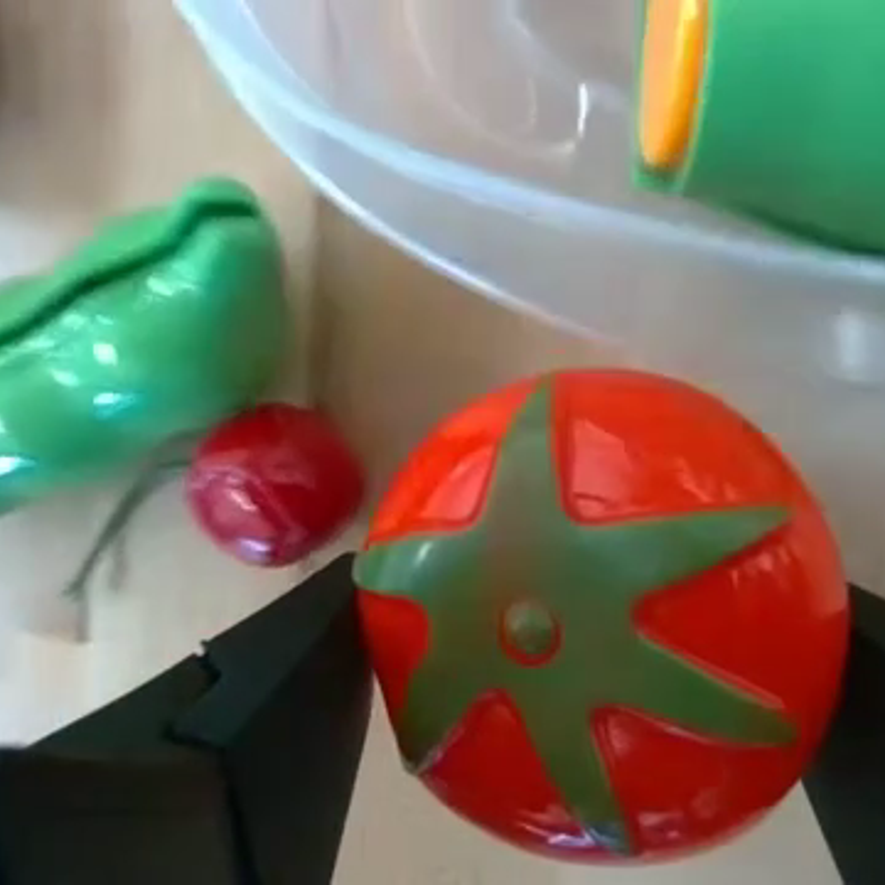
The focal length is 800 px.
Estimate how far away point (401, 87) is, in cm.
12.3
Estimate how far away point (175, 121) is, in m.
0.13
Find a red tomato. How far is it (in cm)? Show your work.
Position in the image: (603, 588)
Endpoints: (378, 673), (836, 558)
Size in the image = sqrt((836 - 378)**2 + (673 - 558)**2) = 472 px
True size ~ 4.7 cm
Distance = focal length * true size / size in the image = 800 * 4.7 / 472 = 8.0 cm
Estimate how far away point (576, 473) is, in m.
0.07
